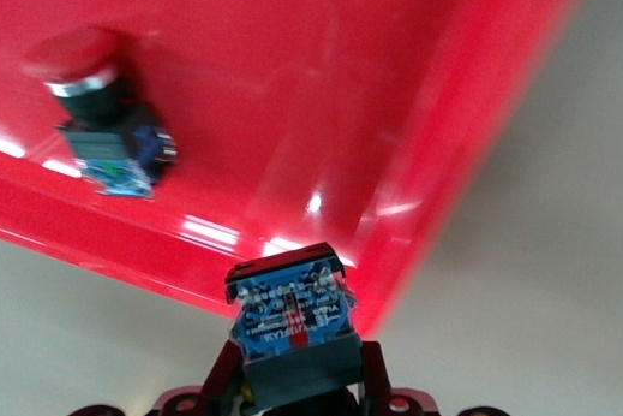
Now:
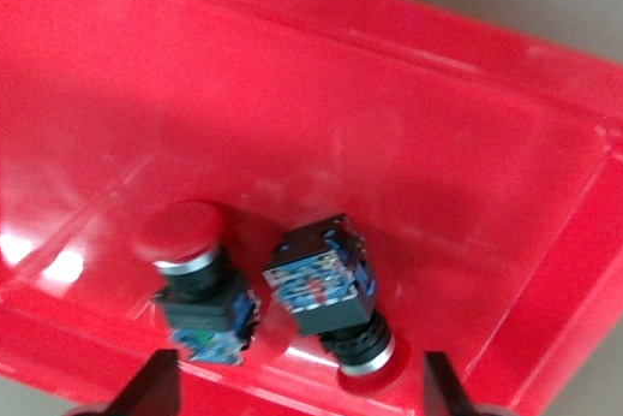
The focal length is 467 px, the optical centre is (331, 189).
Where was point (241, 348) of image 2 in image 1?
[151, 182]
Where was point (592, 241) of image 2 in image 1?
[467, 46]
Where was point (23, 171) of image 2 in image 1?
out of view
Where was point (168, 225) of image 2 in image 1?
[59, 48]
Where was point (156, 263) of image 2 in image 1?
[47, 84]
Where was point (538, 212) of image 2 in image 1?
[422, 24]
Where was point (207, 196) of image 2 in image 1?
[100, 22]
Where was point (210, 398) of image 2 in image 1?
[141, 242]
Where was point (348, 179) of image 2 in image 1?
out of view
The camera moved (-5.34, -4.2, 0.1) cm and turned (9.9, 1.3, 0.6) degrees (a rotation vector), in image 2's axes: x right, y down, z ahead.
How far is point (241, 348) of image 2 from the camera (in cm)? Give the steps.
Match in image 1: (151, 182)
Lens distortion: small
Without the rotation = (151, 182) rotated by (-9.9, -1.3, -0.6) degrees = (137, 266)
Disparity in x = 137 - 241 = -104 px
Pixels from centre = 137 - 331 = -194 px
Depth = (focal length * move right - pixels from centre * move ahead) / disparity = (467 * (-5.34) - (-194) * 0.1) / (-104) = (-2493.78 - (-19.4)) / (-104) = -2474.38 / (-104) = 23.8 cm
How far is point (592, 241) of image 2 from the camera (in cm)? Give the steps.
Match in image 1: (467, 46)
Lens distortion: small
Without the rotation = (467, 46) rotated by (-9.9, -1.3, -0.6) degrees = (450, 130)
Disparity in x = 450 - 592 = -142 px
Pixels from centre = 450 - 331 = 119 px
Depth = (focal length * move right - pixels from centre * move ahead) / disparity = (467 * (-5.34) - 119 * 0.1) / (-142) = (-2493.78 - 11.9) / (-142) = -2505.68 / (-142) = 17.6 cm
